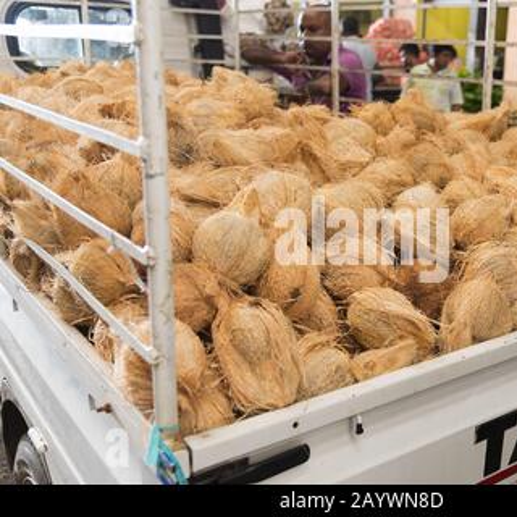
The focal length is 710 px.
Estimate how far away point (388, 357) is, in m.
1.865
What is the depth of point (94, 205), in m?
2.236
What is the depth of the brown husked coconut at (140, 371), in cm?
162.3
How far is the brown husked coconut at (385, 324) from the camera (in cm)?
198.2
